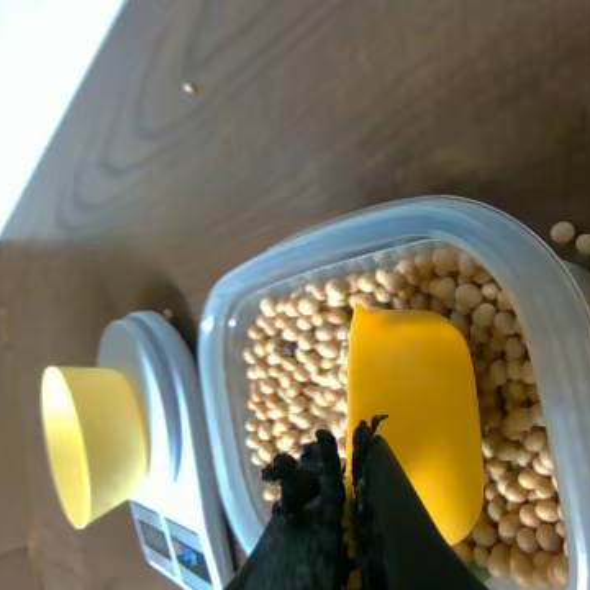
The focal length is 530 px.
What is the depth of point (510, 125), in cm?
18.7
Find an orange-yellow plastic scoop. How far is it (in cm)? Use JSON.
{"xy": [410, 369], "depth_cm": 12.6}
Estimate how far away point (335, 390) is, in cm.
18.9
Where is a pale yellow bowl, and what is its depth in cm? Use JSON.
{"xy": [94, 423], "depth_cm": 35.5}
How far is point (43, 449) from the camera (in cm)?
87.9
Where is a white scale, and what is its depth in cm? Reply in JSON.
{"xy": [177, 508], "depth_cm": 39.4}
